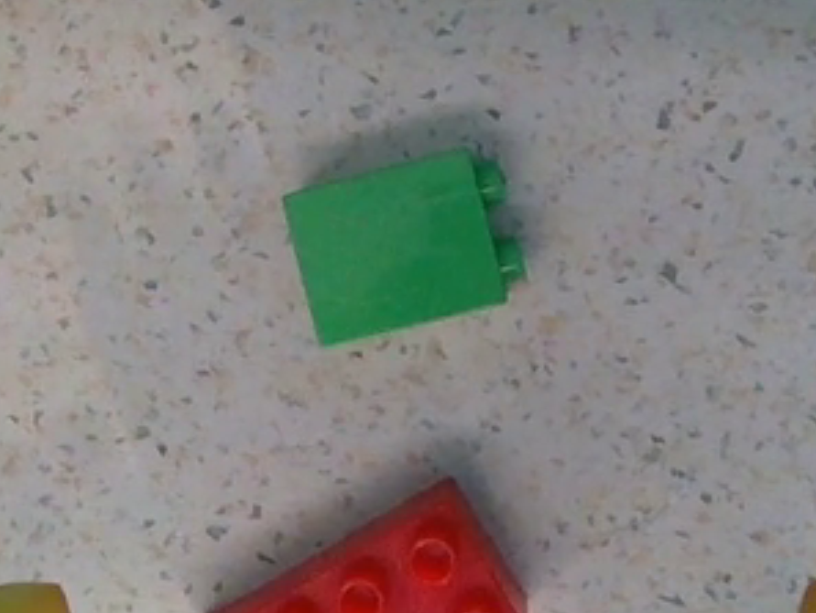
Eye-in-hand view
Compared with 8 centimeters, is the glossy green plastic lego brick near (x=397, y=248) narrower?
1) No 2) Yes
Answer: 2)
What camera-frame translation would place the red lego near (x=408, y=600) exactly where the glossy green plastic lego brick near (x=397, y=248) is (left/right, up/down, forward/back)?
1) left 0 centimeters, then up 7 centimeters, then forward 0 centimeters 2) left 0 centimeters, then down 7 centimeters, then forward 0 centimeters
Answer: 1)
